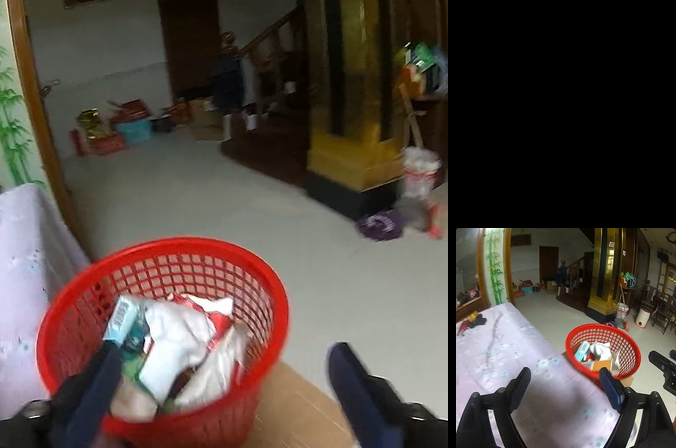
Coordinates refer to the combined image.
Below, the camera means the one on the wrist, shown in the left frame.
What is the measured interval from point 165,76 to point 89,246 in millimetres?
3355

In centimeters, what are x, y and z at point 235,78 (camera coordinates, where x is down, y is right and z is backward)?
(-134.4, 10.0, -270.7)

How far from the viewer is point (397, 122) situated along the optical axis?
1660 millimetres

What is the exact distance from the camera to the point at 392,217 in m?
1.755

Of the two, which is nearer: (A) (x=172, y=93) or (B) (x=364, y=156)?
(B) (x=364, y=156)

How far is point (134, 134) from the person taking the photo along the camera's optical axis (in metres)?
4.030

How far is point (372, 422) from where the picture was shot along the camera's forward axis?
0.066 m

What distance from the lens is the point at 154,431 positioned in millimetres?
153

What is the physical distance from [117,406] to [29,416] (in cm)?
12.9

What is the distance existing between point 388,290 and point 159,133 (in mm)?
3688

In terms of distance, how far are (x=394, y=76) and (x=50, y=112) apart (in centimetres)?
400.9

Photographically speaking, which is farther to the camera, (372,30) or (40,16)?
(40,16)

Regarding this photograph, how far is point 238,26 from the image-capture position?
4.396m

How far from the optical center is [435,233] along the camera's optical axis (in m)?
1.602

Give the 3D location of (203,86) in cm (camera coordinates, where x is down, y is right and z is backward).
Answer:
(-214.8, -31.3, -462.5)

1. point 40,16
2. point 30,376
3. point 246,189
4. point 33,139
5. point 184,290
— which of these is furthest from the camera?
point 40,16

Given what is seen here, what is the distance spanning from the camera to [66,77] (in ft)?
11.879
